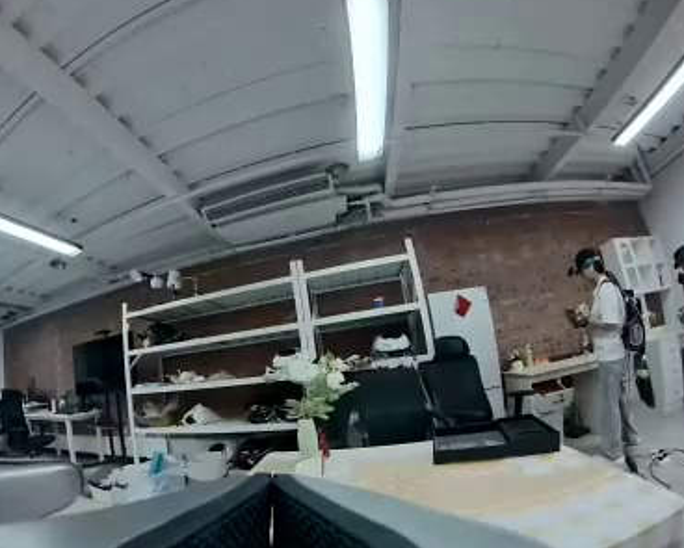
* **additional distance point (186,366) beyond point (448,376) (feet):** 2.6
* **point (151,127) depth estimate (feet):** 5.5
* **camera range gap point (119,236) over point (38,184) (feet):** 3.7
* **point (380,350) depth estimate (feet):** 7.3
* **point (525,242) z distance from camera (feet):** 10.1
* **range point (38,184) to point (151,127) (feet):** 4.0
* **point (525,242) → point (119,236) length (feet):** 15.1
